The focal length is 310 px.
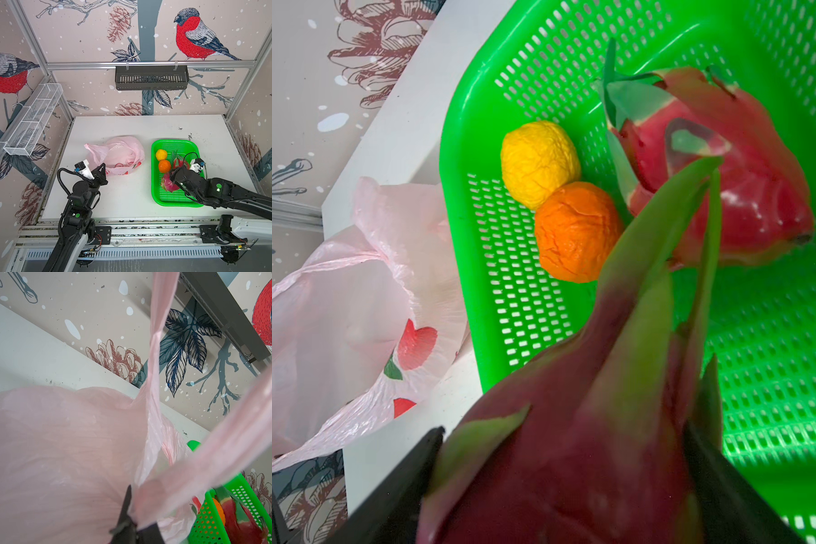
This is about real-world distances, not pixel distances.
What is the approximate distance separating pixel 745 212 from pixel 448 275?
233 mm

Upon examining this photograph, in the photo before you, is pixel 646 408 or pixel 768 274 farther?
pixel 768 274

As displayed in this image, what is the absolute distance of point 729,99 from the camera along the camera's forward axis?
0.15 meters

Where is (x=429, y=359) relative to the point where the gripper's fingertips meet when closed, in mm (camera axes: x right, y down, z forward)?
(-109, 25, 193)

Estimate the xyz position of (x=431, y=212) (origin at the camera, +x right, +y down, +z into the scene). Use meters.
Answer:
(-0.111, -0.055, 0.310)

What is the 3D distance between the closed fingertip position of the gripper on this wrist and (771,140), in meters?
0.15

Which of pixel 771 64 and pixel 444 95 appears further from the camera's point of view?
pixel 444 95

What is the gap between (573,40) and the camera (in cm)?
23.4

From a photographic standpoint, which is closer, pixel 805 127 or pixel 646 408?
pixel 646 408

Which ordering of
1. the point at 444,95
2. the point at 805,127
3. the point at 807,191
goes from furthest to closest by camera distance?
the point at 444,95, the point at 805,127, the point at 807,191

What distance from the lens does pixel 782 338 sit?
0.18 metres

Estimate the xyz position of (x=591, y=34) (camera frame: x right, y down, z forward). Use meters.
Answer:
(0.037, -0.172, 0.231)

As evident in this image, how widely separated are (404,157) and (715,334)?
0.52m

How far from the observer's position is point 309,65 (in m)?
0.52

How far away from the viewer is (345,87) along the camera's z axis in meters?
0.56

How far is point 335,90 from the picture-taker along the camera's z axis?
0.56 meters

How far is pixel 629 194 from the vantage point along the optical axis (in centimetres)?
17.2

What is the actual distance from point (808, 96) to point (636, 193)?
116 millimetres

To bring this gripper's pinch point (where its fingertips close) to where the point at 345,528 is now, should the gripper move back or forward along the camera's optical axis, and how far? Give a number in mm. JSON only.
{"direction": "back", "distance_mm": 32}

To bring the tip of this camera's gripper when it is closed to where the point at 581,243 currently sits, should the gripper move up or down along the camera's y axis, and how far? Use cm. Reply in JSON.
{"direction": "up", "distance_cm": 6.8}

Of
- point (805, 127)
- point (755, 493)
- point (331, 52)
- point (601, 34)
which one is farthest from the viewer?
point (331, 52)

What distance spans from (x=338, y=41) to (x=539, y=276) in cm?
53.0

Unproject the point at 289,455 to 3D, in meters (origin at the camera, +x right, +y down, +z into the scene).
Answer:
(-0.225, 0.153, 0.289)

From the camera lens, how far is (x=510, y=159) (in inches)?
9.92

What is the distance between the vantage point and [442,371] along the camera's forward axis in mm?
307

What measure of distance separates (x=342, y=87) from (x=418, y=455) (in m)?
0.68

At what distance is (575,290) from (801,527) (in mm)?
200
